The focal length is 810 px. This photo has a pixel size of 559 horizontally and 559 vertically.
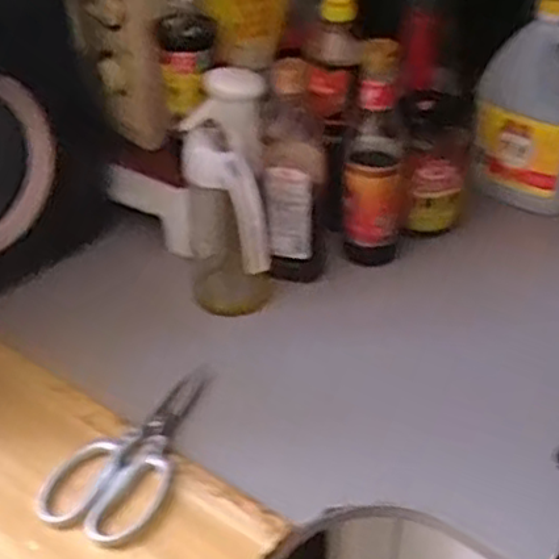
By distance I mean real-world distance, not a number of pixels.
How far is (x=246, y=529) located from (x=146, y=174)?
444 millimetres

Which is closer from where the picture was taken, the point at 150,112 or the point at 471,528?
the point at 471,528

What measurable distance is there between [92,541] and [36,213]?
0.408 meters

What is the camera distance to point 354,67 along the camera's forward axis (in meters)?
0.875

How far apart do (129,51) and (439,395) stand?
1.661 ft

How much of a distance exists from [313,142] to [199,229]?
14.9 cm

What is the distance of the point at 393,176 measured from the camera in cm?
88.5

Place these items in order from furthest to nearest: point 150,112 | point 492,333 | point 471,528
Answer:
point 150,112
point 492,333
point 471,528

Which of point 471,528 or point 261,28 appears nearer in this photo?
point 471,528

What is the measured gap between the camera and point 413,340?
34.76 inches

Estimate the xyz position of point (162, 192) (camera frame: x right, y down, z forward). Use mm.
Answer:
(-128, -95, 931)

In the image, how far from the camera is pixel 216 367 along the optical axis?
89.1 centimetres

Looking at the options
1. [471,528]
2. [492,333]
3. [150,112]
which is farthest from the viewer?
[150,112]

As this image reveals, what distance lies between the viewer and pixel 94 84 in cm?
95.7

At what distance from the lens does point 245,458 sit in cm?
84.6

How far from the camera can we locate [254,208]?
2.611ft

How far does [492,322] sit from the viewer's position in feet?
2.888

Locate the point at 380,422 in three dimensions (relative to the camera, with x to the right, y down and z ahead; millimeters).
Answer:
(110, 155, 851)

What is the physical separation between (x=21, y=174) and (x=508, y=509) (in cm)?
61.5

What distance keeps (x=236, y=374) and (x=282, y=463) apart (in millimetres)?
109

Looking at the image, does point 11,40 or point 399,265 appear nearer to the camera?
point 11,40

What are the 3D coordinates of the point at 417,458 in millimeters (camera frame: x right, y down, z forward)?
(146, 189, 827)

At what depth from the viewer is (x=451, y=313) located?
893 millimetres
